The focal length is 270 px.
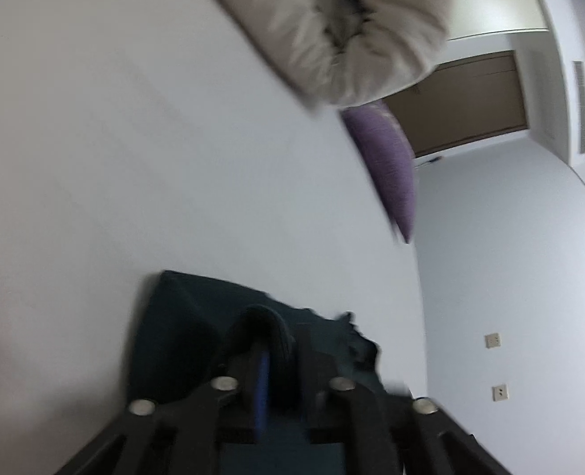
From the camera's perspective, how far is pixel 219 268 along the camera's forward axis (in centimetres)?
17.1

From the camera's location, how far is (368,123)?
64.8cm

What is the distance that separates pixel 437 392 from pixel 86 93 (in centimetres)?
171.9

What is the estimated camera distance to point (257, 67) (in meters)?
0.310

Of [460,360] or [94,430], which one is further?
[460,360]

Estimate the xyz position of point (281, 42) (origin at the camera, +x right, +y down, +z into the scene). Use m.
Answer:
(-0.012, -0.280, 0.315)

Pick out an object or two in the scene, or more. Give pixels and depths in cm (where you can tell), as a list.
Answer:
- white bed sheet (103, 151): 11.6 cm
- dark teal garment (175, 330): 11.7 cm
- purple cushion (389, 165): 68.4 cm
- beige puffy pillow (326, 19)

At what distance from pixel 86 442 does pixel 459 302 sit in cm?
184.9

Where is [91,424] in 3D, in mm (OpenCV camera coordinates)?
(-86, 78, 71)

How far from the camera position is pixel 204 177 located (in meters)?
0.182

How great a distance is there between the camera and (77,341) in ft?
0.268

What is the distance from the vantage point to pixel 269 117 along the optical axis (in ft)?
0.968

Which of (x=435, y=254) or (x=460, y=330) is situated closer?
(x=460, y=330)

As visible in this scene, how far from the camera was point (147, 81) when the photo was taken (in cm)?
15.1

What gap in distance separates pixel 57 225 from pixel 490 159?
9.698 feet

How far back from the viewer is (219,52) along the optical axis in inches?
9.52

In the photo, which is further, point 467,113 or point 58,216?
point 467,113

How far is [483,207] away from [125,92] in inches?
92.94
